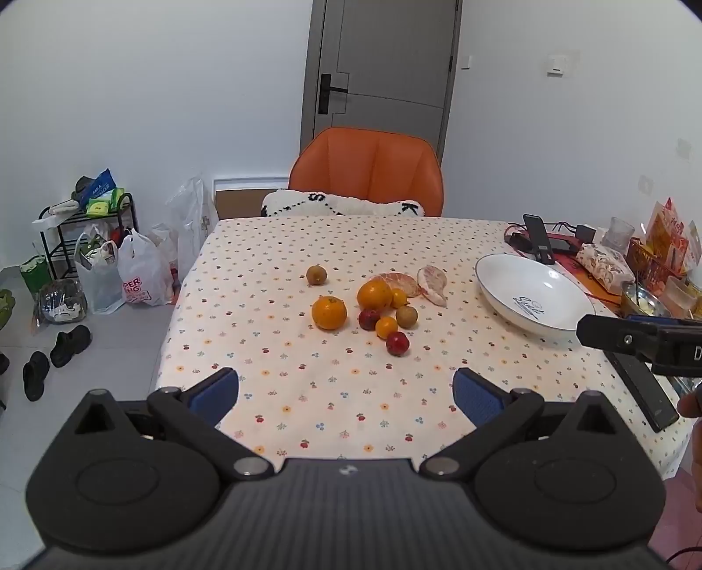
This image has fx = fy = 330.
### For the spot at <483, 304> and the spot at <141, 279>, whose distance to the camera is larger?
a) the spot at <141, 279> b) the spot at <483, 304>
a) the spot at <141, 279>

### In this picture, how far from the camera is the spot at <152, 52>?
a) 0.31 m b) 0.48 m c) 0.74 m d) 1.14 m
d) 1.14 m

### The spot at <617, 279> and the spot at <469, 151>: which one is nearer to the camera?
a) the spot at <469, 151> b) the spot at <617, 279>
b) the spot at <617, 279>

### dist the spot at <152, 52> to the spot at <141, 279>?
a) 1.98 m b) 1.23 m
b) 1.23 m

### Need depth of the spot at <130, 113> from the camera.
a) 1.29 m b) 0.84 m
a) 1.29 m

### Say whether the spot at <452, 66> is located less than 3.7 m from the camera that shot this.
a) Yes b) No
a) Yes

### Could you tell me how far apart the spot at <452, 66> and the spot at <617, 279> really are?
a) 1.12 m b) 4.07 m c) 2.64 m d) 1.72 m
d) 1.72 m

